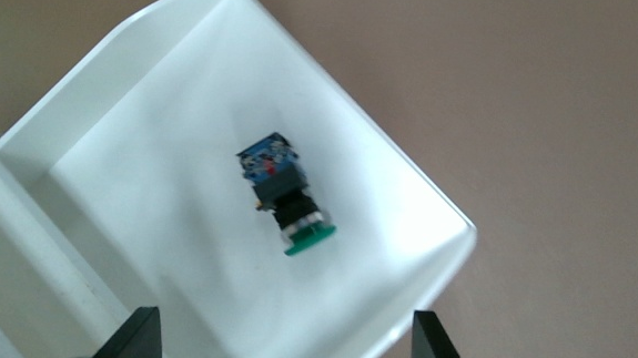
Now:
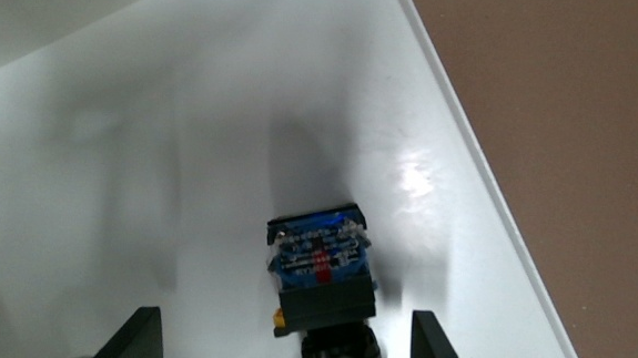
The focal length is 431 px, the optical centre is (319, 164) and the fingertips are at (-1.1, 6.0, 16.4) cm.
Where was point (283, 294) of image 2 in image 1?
[255, 186]
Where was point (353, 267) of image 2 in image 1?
[284, 161]
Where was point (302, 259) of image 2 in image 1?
[258, 167]
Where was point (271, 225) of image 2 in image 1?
[239, 156]
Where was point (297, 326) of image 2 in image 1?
[267, 200]
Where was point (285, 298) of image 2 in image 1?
[256, 188]
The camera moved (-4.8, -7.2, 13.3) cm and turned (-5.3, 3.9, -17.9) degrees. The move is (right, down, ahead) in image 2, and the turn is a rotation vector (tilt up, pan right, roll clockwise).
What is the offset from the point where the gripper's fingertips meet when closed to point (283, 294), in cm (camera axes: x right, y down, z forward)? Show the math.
Match in image 1: (255, 186)
Lens distortion: small
Corrected for the turn = (255, 186) rotated by (5.3, -3.9, 17.9) degrees = (227, 121)
Parallax in y = 121 - 294 = -173 px
Pixels from centre = 121 - 164 = -43 px
Depth = (focal length * move down - pixels from centre * move ahead) / parallax = (431 * (-7.2) - (-43) * 13.3) / (-173) = (-3103.2 - (-571.9)) / (-173) = -2531.3 / (-173) = 14.6 cm
Right of the camera = (x - centre x) * depth / focal length = (283 - 319) * 14.6 / 431 = -1.2 cm
Down from the camera = (y - centre y) * depth / focal length = (294 - 164) * 14.6 / 431 = 4.4 cm
From the fingertips = (right, down, depth) - fingertips = (-1.2, 4.4, 14.6) - (-1.1, 6.0, 16.4) = (-0.1, -1.6, -1.8) cm
Between the fingers? maybe
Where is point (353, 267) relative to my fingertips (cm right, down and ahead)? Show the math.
Match in image 1: (284, 161)
Lens distortion: small
Corrected for the turn = (284, 161) rotated by (5.3, -3.9, 17.9) degrees = (263, 106)
Parallax in y = 106 - 267 = -161 px
Pixels from centre = 106 - 164 = -58 px
Depth = (focal length * move down - pixels from centre * move ahead) / parallax = (431 * (-7.2) - (-58) * 13.3) / (-161) = (-3103.2 - (-771.4)) / (-161) = -2331.8 / (-161) = 14.5 cm
Right of the camera = (x - centre x) * depth / focal length = (353 - 319) * 14.5 / 431 = 1.1 cm
Down from the camera = (y - centre y) * depth / focal length = (267 - 164) * 14.5 / 431 = 3.5 cm
From the fingertips = (right, down, depth) - fingertips = (1.1, 3.5, 14.5) - (-1.1, 6.0, 16.4) = (2.2, -2.5, -1.9) cm
Between the fingers? no
